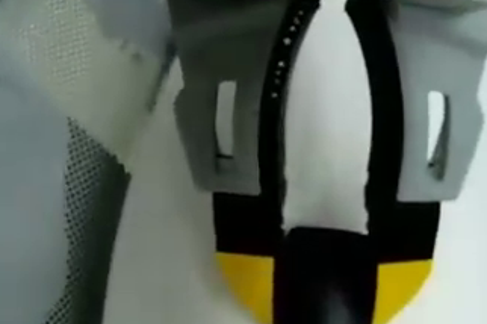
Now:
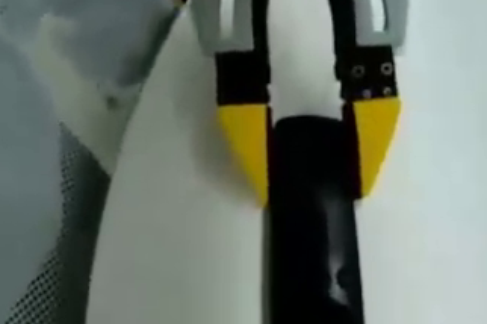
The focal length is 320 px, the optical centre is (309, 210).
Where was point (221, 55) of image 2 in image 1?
[218, 194]
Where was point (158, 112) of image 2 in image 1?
[158, 181]
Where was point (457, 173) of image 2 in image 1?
[477, 298]
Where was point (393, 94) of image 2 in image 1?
[429, 256]
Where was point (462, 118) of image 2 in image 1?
out of view
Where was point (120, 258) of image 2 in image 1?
out of view
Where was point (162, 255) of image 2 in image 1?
out of view
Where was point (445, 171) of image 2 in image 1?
[465, 296]
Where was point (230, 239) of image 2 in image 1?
out of view
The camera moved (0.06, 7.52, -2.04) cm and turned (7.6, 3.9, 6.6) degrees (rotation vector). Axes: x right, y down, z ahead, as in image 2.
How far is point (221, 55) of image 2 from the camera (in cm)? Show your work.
In image 1: (218, 194)
Lens distortion: too large to triangulate
Estimated depth ≈ 11.8 cm
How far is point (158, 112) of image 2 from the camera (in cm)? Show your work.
In image 1: (158, 181)
Lens distortion: too large to triangulate
Estimated depth ≈ 17.4 cm
